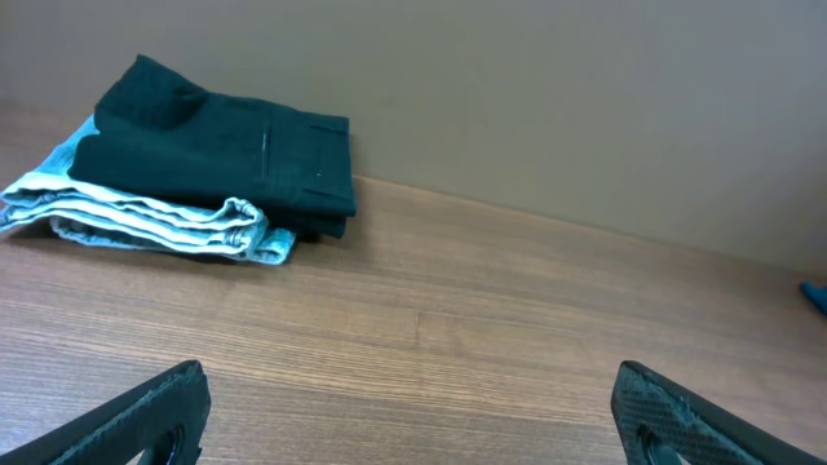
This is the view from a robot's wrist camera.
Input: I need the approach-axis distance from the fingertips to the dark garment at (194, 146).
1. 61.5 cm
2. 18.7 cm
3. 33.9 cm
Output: 3
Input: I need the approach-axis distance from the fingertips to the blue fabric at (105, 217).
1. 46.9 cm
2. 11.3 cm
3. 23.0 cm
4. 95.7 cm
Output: 3
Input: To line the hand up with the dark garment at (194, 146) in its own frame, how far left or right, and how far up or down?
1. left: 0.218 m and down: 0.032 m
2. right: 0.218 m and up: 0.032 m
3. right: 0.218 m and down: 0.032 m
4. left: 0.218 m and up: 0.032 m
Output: 1
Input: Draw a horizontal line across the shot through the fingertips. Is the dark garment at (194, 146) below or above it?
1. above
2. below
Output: 1
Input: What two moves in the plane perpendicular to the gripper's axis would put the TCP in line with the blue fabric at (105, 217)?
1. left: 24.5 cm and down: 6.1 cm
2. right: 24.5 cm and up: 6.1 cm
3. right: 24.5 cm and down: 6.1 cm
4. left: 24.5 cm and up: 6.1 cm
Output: 1
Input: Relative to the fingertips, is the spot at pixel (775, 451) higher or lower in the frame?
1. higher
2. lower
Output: 2
